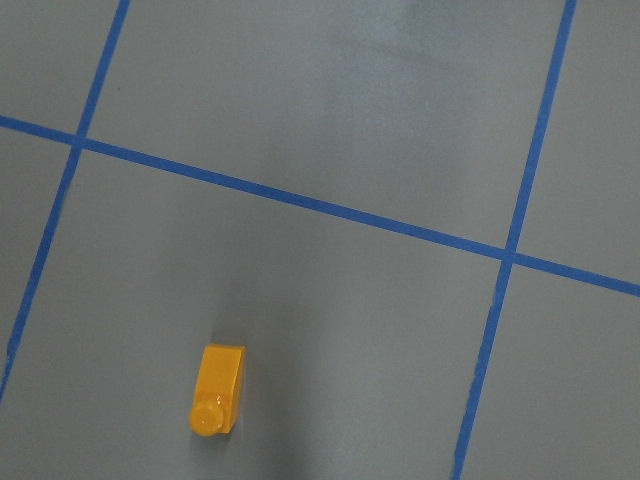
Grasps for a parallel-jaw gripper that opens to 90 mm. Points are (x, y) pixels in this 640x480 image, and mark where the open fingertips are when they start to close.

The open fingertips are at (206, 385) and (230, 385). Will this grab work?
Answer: No

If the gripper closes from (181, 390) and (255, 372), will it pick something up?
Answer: Yes

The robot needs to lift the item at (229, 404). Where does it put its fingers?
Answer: [[186, 382], [250, 388]]

